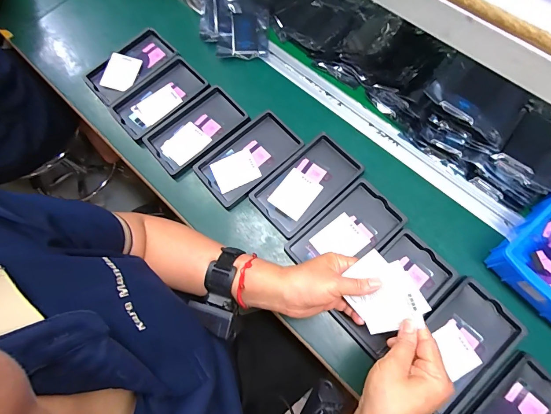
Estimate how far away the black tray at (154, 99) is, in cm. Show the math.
Edges: (122, 127), (195, 71)
Real size ≈ 16.0 cm
Apparent size = √((195 - 122)² + (127 - 71)²) = 92 px
Focal length ≈ 320 px
Depth = focal length × real size / apparent size = 320 × 16.0 / 92 = 55.7 cm
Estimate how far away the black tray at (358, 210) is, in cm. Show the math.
Edges: (296, 263), (378, 191)
Real size ≈ 15.5 cm
Apparent size = √((378 - 296)² + (263 - 191)²) = 109 px
Depth = focal length × real size / apparent size = 320 × 15.5 / 109 = 45.5 cm
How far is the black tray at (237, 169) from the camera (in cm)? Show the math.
Edges: (209, 190), (285, 125)
Real size ≈ 16.0 cm
Apparent size = √((285 - 209)² + (190 - 125)²) = 100 px
Depth = focal length × real size / apparent size = 320 × 16.0 / 100 = 51.2 cm
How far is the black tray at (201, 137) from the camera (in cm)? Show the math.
Edges: (157, 160), (233, 100)
Real size ≈ 16.1 cm
Apparent size = √((233 - 157)² + (160 - 100)²) = 97 px
Depth = focal length × real size / apparent size = 320 × 16.1 / 97 = 53.1 cm
